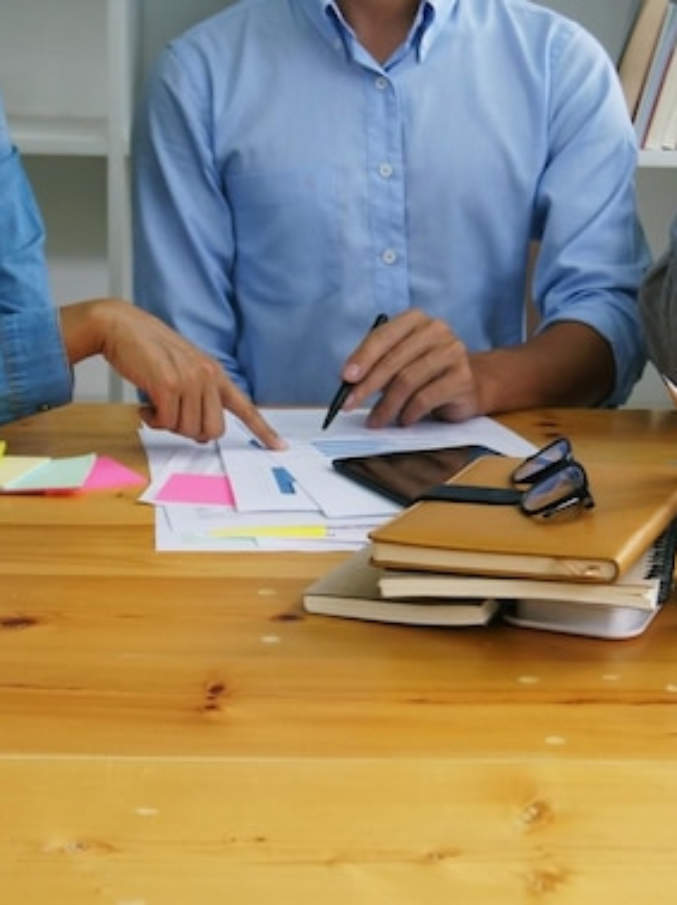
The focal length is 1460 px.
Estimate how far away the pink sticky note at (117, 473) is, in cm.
126.5
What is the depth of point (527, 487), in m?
0.96
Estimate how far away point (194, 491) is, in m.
1.22
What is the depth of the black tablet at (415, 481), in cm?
125.1
